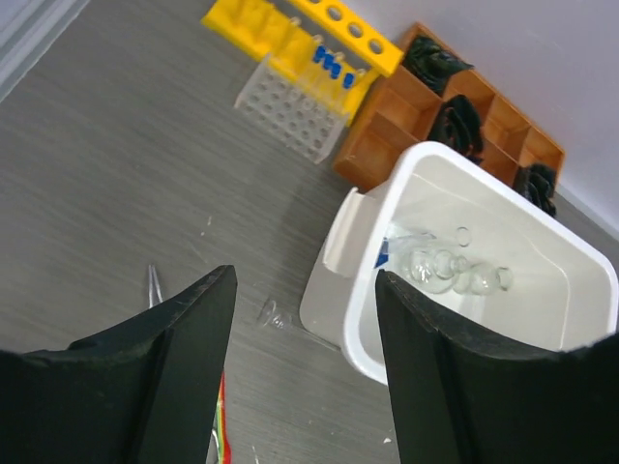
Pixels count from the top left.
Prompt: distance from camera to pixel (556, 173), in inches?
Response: about 24.8in

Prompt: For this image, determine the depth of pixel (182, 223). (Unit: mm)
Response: about 440mm

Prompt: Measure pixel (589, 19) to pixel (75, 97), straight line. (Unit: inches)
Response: about 24.3in

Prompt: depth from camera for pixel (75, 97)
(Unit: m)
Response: about 0.414m

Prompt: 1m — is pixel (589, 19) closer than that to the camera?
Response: yes

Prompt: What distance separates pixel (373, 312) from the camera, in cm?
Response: about 51.5cm

